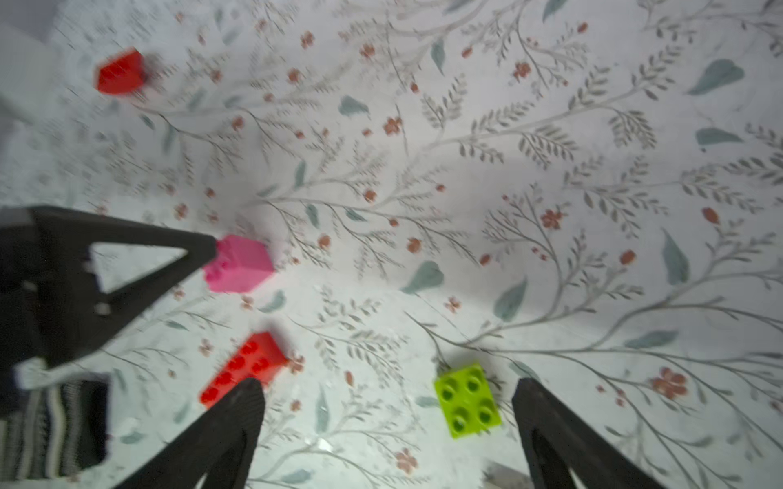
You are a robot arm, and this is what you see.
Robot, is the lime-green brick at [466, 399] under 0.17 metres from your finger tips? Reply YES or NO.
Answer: YES.
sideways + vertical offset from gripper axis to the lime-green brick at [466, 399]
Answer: Right by 0.046 metres, down by 0.066 metres.
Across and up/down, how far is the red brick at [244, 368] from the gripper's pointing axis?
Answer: Left by 0.114 metres, down by 0.092 metres.
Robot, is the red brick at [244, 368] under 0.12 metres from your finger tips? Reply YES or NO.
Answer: NO.
